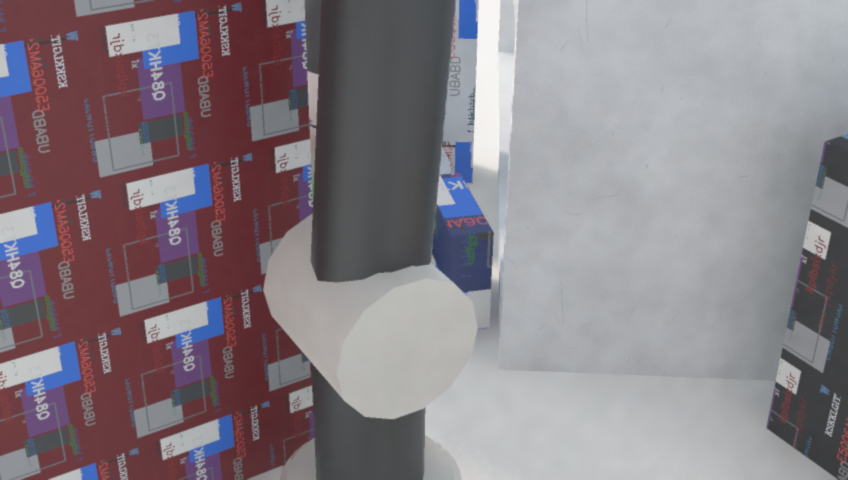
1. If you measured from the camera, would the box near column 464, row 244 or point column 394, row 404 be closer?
point column 394, row 404
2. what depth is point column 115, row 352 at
roughly 20.2 in
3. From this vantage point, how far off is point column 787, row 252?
roughly 24.8 in
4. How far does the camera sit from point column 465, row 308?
roughly 18.8 in
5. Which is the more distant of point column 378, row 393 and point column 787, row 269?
point column 787, row 269
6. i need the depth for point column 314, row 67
roughly 26.8 in
